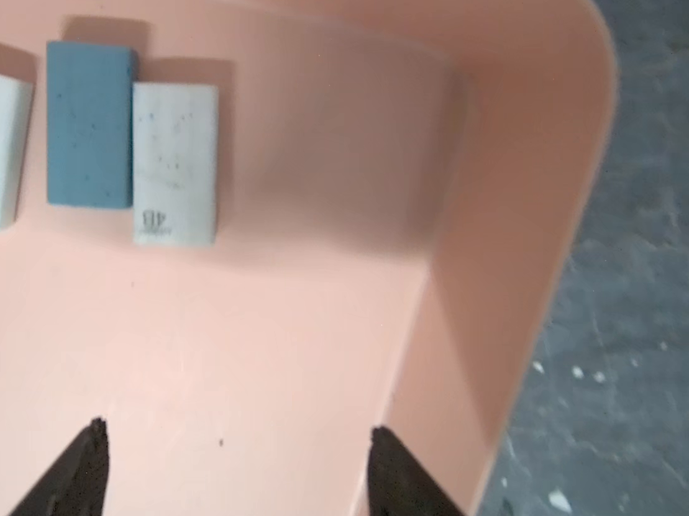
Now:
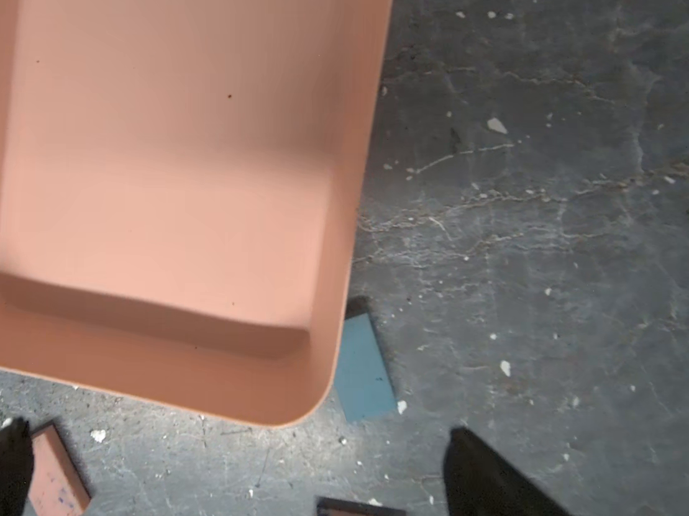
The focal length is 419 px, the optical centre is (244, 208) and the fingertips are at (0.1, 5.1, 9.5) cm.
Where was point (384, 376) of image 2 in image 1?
out of view
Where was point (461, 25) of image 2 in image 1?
[536, 379]
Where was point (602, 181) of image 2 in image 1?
out of view
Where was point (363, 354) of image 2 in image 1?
out of view
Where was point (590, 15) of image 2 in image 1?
out of view
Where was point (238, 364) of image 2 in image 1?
out of view
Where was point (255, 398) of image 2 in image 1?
out of view
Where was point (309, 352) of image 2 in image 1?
out of view
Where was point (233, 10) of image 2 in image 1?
[235, 333]
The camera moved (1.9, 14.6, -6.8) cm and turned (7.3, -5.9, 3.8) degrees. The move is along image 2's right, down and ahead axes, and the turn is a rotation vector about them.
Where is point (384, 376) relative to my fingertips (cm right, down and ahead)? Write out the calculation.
Match in image 1: out of view, so can't triangulate
Estimated depth ≈ 19.6 cm
Right of the camera ≈ 6.6 cm
Down from the camera ≈ 7.3 cm
Offset = (right, down, depth) − fingertips = (6.6, 7.3, 19.6) − (0.1, 5.1, 9.5) = (6.5, 2.2, 10.1) cm
Is that point where the fingertips would close? no
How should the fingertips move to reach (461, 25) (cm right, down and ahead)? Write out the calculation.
Match in image 1: (536, 379)
Lens distortion: small
Without the rotation = (536, 379) rotated by (-7.3, 5.9, -3.8) degrees = (642, 439)
Shift in y = 439 − 25 = 414 px
Pixels from centre = 439 − 208 = 231 px
Depth = (focal length × move down − pixels from centre × move ahead) / shift = (419 × 14.6 − 231 × (-6.8)) / 414 = (6117.4 − (-1570.8)) / 414 = 7688.2 / 414 = 18.6 cm
Right of the camera ≈ 9.7 cm
Down from the camera ≈ -7.6 cm
Offset = (right, down, depth) − fingertips = (9.7, -7.6, 18.6) − (0.1, 5.1, 9.5) = (9.6, -12.7, 9.1) cm
Is that point where the fingertips would close? no
